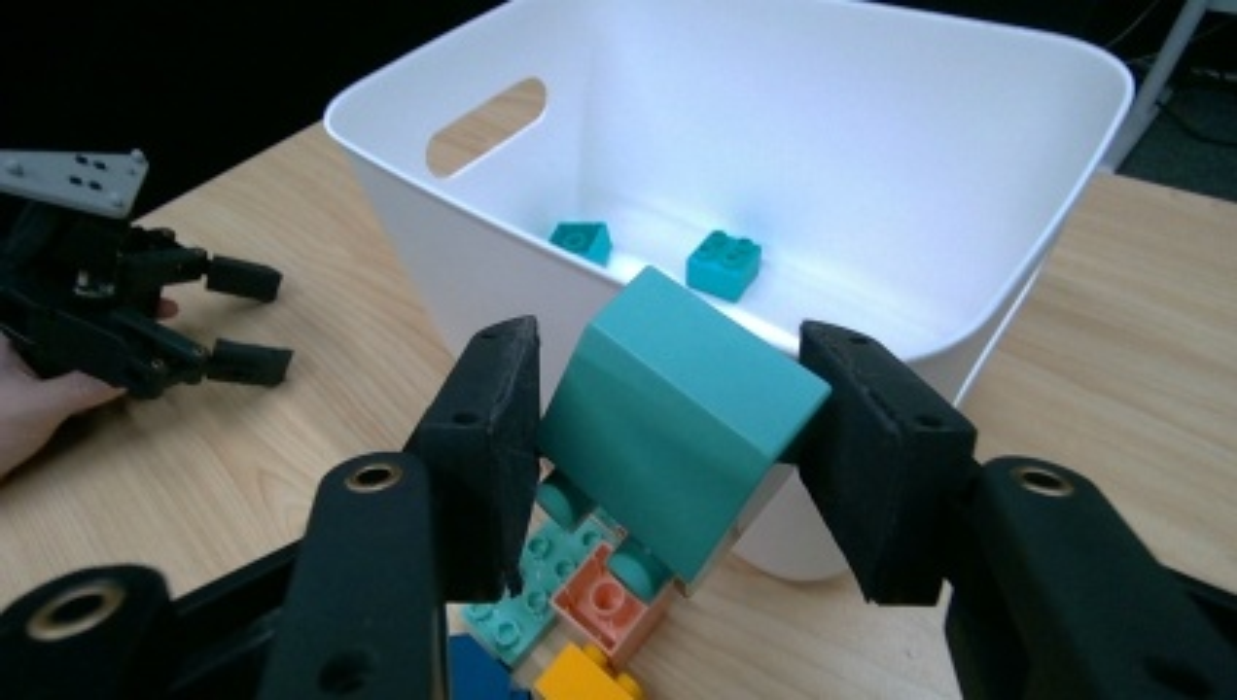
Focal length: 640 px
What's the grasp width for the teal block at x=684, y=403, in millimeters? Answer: 31mm.
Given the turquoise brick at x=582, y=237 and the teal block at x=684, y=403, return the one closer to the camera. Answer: The teal block.
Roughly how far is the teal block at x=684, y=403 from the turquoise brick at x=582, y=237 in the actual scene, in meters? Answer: 0.298m.
